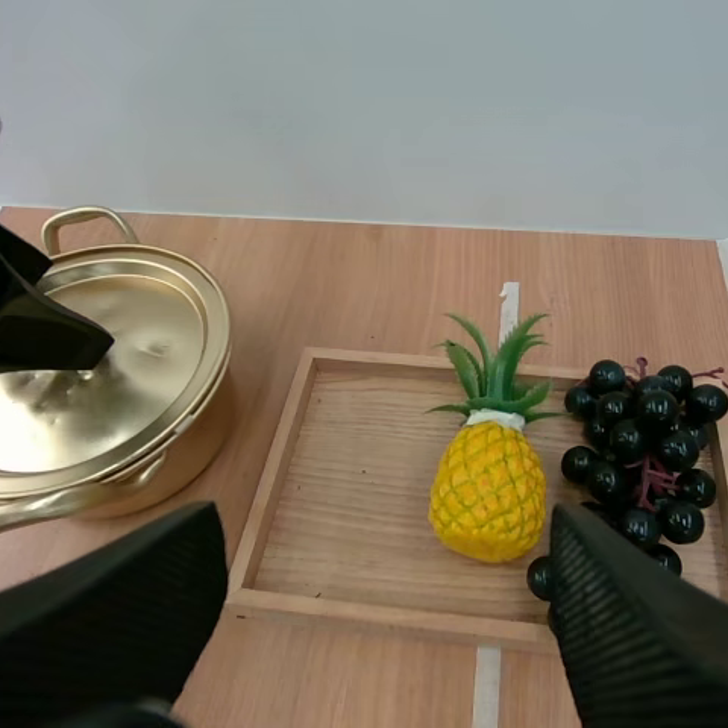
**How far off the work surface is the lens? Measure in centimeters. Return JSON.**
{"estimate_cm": 31.9}

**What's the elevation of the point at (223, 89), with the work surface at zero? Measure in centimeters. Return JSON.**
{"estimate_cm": 11.2}

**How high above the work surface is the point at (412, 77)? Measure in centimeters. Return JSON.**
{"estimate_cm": 12.2}

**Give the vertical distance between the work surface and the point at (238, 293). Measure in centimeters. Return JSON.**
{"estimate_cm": 0.0}

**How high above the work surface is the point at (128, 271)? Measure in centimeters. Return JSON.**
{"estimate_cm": 7.0}

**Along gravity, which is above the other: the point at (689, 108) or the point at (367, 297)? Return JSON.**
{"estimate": "point at (689, 108)"}

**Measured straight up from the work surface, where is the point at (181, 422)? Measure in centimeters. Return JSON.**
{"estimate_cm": 7.1}

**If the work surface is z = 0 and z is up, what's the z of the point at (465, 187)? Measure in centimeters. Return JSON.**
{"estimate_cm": 3.8}

